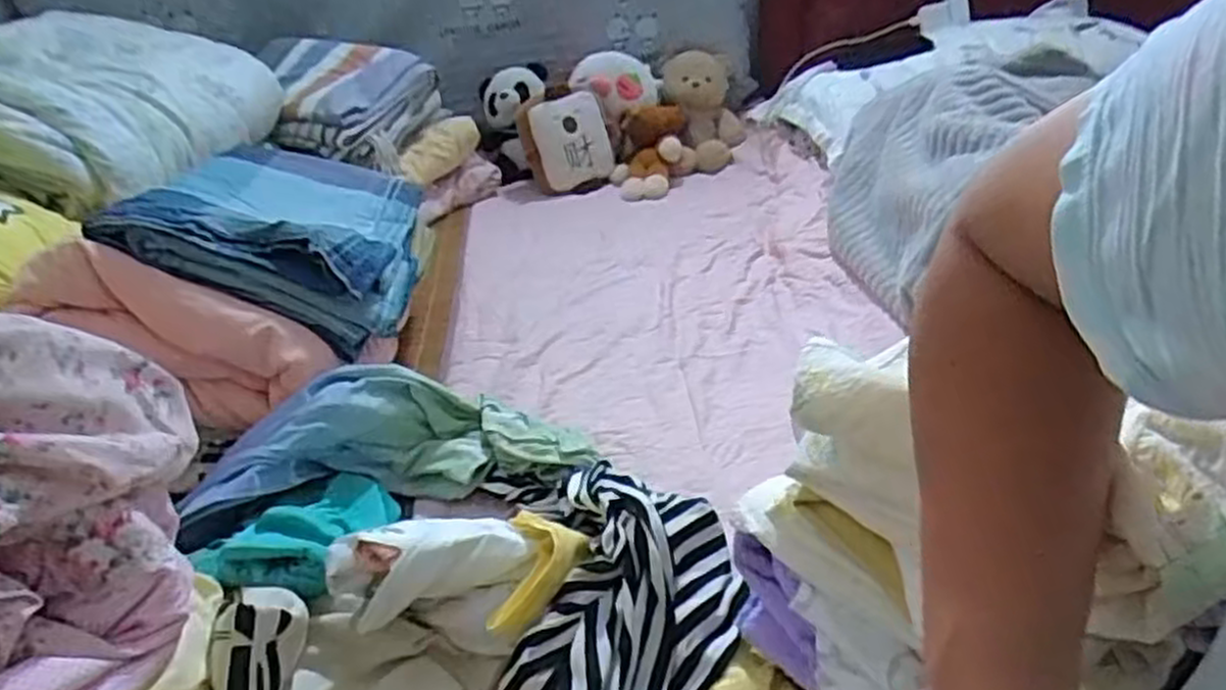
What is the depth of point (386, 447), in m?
0.708
